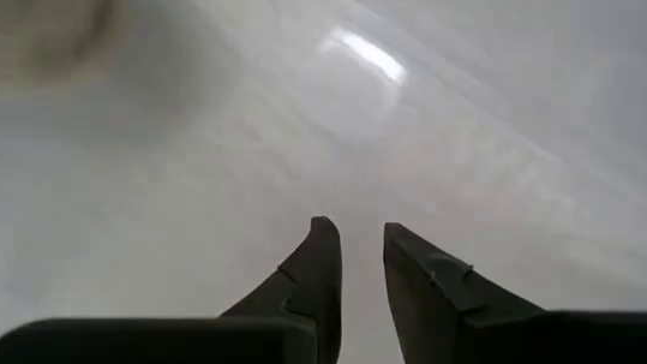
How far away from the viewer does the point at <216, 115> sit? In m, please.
0.217 m
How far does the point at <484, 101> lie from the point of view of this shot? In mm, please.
206 mm
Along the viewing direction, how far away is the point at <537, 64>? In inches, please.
8.0 in
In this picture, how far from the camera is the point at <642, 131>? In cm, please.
20.0 cm
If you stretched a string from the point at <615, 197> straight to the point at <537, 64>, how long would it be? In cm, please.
8.1 cm
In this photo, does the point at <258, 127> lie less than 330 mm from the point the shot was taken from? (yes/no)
yes
